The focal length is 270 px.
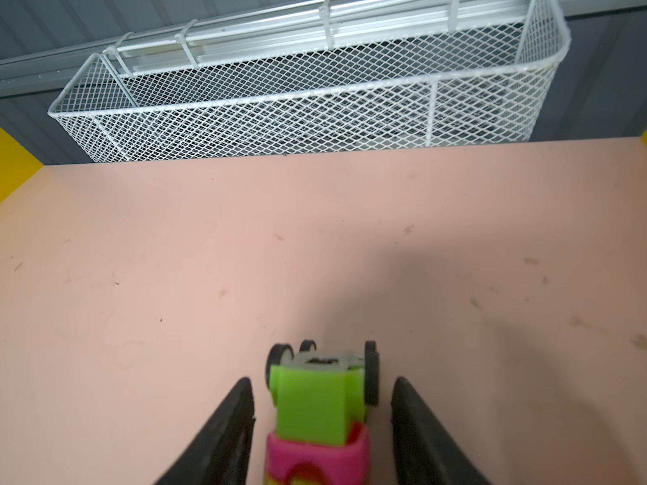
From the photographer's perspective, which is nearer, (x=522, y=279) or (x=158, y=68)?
(x=522, y=279)

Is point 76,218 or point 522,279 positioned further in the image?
point 76,218

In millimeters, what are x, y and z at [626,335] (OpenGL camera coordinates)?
(107, -31, -97)

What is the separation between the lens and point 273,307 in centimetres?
13.3

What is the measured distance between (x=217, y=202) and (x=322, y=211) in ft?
0.255

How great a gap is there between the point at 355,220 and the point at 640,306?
116 mm

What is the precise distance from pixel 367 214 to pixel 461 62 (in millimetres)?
169

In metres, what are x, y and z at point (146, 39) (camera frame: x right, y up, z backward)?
(-0.182, 0.196, -0.275)

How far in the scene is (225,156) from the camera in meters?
0.222

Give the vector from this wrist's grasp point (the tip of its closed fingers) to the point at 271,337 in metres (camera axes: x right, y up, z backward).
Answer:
(-0.022, 0.008, -0.029)

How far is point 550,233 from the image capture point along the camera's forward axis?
0.124 meters

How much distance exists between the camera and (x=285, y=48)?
24.3cm

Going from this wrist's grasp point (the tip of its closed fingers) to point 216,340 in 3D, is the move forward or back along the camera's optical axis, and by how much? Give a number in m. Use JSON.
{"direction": "forward", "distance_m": 0.034}

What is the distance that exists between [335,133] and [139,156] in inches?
7.27

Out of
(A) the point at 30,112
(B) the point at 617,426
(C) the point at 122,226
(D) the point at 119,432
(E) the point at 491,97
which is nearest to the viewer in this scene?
(B) the point at 617,426

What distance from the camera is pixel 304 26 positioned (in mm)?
229

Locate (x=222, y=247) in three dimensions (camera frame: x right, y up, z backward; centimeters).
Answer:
(-6.0, -0.3, -16.2)

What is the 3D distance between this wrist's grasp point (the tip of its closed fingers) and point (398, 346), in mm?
36

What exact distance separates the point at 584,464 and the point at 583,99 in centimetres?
30.1

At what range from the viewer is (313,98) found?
170 millimetres

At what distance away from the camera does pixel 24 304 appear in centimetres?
17.1

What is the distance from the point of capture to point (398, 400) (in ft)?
0.304

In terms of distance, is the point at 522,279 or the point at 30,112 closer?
the point at 522,279

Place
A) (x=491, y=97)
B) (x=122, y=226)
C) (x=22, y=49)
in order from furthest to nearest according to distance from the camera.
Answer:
(x=22, y=49)
(x=122, y=226)
(x=491, y=97)

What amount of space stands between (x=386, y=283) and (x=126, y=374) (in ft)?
0.422

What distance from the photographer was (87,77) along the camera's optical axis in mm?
272

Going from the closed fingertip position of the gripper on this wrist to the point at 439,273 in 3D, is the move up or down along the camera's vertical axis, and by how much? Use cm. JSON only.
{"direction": "up", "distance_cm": 3.5}
